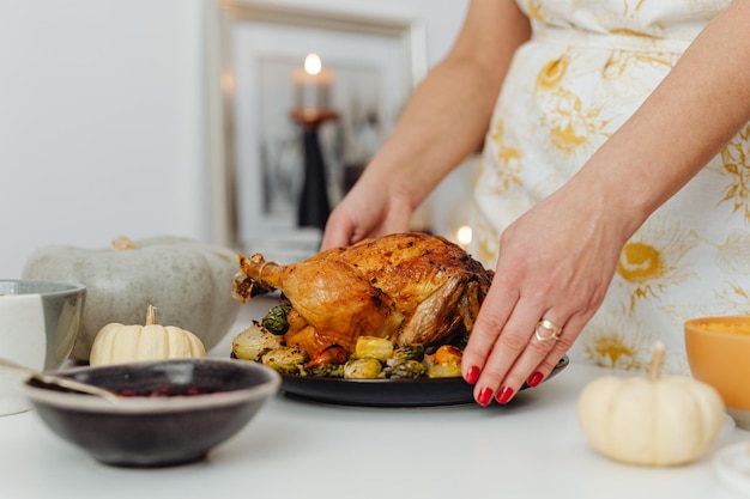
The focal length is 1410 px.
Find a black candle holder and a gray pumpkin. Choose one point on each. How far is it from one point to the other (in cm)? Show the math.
Black candle holder: at (313, 169), depth ≈ 222.9 cm
Gray pumpkin: at (145, 284), depth ≈ 133.4 cm
Difference across the image ≈ 19.9 cm
Depth difference = 222.9 − 133.4 = 89.5 cm
Straight-line distance = √(difference across the image² + depth difference²) = √(19.9² + 89.5²) = 91.7 cm
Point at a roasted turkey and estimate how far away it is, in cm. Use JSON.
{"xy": [374, 292], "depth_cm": 119.7}
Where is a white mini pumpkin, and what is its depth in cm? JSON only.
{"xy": [651, 417], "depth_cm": 99.9}
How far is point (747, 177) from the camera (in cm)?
133.7
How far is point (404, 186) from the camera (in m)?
1.60
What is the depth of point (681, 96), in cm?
115.6
